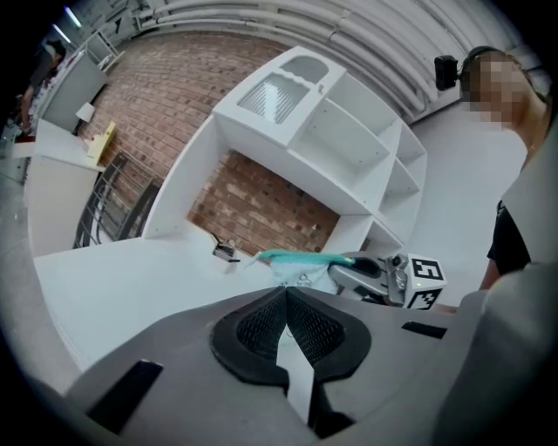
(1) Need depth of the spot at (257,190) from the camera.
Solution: That's 69.2 cm.
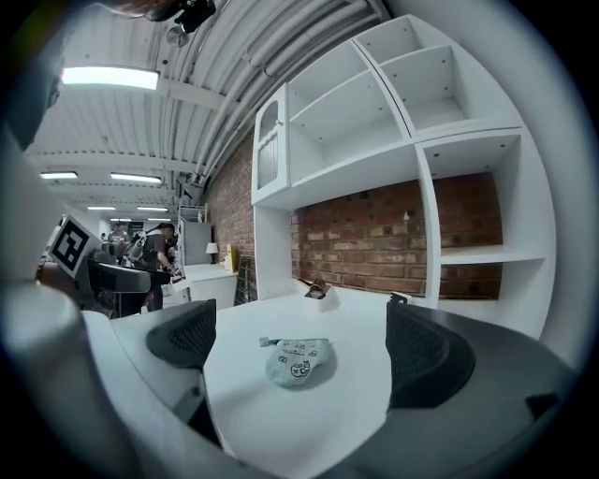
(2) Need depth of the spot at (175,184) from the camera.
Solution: That's 298.3 cm.
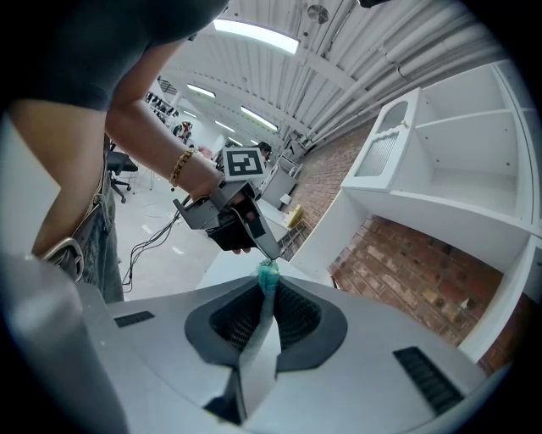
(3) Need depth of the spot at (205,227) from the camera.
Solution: That's 17.8 cm.
